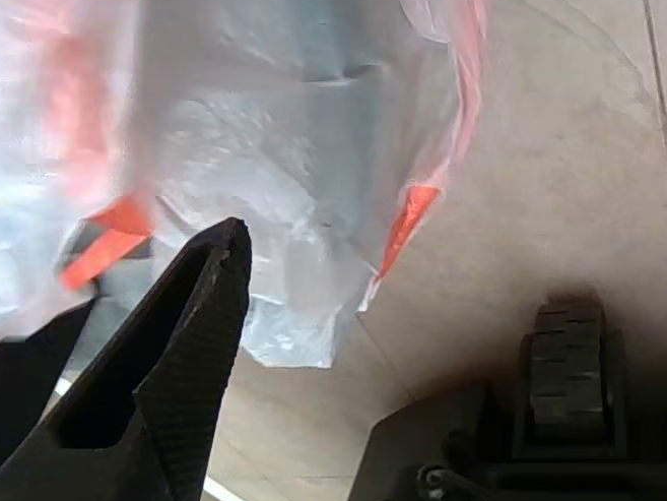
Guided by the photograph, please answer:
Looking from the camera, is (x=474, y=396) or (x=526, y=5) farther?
(x=474, y=396)

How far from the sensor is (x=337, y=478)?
0.837 metres

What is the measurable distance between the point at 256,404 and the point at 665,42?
0.586 metres

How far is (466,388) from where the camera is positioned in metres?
0.597

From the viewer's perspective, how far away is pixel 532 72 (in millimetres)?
397

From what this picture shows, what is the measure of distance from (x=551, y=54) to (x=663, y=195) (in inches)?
4.98

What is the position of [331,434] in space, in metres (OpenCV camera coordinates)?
(0.000, 0.213, 0.761)

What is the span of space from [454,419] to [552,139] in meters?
0.248

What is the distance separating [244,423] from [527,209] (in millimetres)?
489

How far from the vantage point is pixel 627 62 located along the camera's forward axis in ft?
1.213

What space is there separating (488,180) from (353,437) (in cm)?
40.4

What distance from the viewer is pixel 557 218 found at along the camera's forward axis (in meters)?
0.458

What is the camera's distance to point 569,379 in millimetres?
464

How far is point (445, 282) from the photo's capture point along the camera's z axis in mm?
531

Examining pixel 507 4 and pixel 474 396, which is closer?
pixel 507 4

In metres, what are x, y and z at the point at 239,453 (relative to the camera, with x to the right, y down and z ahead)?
(-0.119, 0.265, 0.875)

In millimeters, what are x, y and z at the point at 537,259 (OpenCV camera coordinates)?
(157, 7, 486)

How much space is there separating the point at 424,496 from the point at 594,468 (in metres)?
0.119

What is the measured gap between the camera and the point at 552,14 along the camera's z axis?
0.370 meters

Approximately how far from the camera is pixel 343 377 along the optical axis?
2.220 feet
